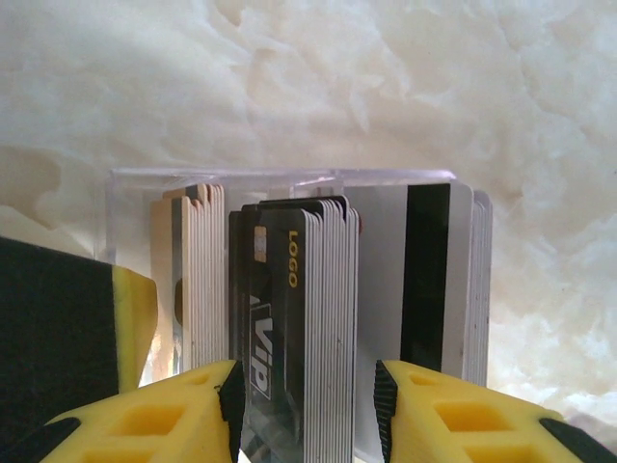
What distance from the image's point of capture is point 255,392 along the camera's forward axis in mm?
117

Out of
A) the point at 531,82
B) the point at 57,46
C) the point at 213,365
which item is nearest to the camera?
the point at 213,365

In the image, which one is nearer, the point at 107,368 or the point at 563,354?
the point at 107,368

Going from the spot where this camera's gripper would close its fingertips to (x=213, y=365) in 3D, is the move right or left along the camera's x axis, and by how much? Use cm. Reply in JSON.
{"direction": "left", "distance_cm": 2.2}

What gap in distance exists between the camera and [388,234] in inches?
4.34

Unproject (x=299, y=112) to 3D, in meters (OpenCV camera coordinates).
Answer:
(-0.004, -0.053, 0.164)

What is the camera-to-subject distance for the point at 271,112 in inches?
6.35

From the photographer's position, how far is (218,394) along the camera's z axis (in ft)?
0.24

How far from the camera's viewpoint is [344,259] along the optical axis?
0.10 meters

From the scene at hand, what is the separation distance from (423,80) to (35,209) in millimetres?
173

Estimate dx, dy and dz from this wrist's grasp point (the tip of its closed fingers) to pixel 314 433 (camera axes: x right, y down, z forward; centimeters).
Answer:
(0.1, 1.7, 0.6)

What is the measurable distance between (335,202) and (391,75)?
0.10 m

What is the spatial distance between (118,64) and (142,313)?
0.10 m

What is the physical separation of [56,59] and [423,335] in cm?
16.5

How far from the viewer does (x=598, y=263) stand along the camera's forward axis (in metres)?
0.20

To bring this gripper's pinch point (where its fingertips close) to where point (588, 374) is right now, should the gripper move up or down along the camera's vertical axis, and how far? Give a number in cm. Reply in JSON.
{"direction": "down", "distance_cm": 3.9}

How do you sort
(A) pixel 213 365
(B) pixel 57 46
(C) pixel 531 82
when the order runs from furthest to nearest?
(C) pixel 531 82, (B) pixel 57 46, (A) pixel 213 365

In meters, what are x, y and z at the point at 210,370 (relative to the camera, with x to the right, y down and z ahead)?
(-0.022, 0.030, 0.083)

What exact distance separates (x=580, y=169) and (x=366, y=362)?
16.5cm

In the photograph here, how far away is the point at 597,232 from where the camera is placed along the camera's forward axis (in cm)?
19.8

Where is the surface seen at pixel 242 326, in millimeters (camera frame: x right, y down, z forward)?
(-21, 29, 123)

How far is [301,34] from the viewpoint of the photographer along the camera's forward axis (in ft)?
0.53

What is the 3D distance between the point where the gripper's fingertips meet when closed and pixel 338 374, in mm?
10

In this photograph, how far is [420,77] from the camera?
0.570 feet

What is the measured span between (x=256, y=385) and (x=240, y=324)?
0.064 feet

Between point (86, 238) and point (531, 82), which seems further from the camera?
point (531, 82)
